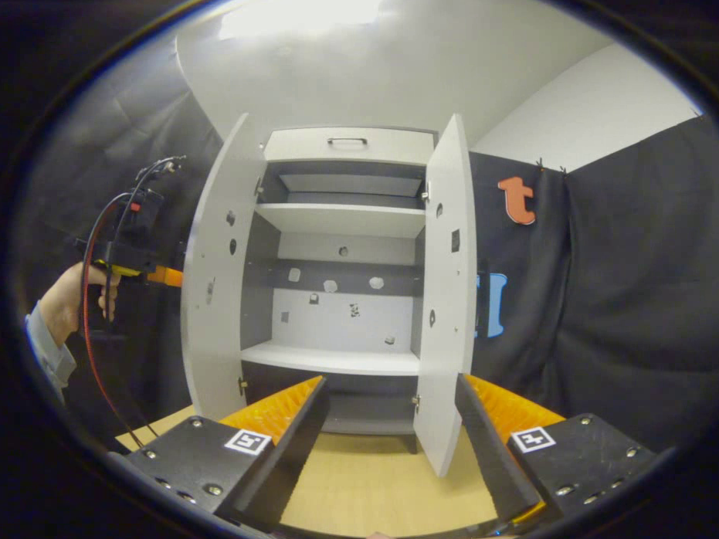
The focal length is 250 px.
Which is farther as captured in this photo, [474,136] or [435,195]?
[474,136]

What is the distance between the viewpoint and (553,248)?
900 mm

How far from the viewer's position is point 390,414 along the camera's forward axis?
664mm

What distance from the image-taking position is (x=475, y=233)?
34.0cm

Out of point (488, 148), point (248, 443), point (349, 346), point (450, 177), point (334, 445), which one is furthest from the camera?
point (488, 148)

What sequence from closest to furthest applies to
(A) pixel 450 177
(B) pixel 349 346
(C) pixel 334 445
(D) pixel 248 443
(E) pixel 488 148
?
(D) pixel 248 443
(A) pixel 450 177
(C) pixel 334 445
(B) pixel 349 346
(E) pixel 488 148

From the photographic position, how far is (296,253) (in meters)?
0.890

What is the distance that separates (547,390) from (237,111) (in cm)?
334.9

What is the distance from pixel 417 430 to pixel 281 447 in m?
0.570

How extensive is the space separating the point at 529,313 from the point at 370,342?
723mm

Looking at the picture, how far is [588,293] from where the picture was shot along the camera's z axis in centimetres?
74.4

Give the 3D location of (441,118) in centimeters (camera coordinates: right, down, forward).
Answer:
(71.7, -165.1, 186.7)

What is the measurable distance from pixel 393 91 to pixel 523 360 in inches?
92.87

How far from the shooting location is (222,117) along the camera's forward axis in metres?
1.749

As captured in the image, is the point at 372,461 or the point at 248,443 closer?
the point at 248,443

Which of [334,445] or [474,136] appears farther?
[474,136]

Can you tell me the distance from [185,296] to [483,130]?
274.5 cm

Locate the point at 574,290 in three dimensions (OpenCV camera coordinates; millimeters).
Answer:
(980, 105, 825)

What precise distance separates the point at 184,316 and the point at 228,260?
0.198 meters

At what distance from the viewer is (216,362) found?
442 mm

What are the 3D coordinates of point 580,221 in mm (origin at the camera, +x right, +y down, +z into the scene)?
(1047, -282, 822)

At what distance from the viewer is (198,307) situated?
0.399 meters

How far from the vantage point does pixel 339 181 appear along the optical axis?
2.579 feet
